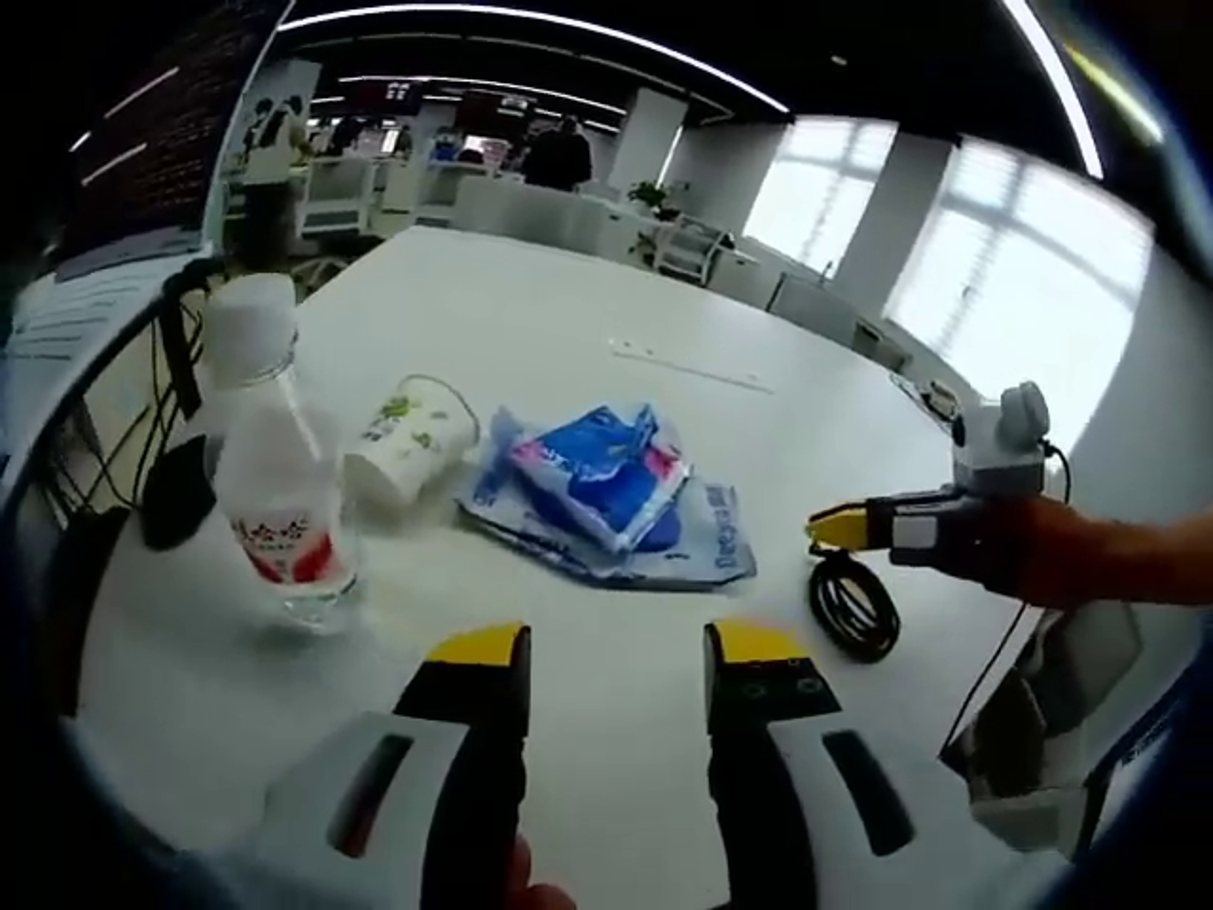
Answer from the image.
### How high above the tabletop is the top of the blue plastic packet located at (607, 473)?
It reaches 1.8 inches.

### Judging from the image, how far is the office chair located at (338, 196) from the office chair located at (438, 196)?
Roughly 31.5 inches.

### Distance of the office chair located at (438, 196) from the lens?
Roughly 68.5 inches.

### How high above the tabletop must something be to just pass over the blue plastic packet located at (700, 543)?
Its top is 0.8 inches up.

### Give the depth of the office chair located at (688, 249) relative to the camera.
121.3 inches, roughly.

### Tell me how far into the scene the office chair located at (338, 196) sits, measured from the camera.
The office chair located at (338, 196) sits about 66.0 inches away.

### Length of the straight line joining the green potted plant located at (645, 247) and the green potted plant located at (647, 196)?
That's roughly 23.2 inches.

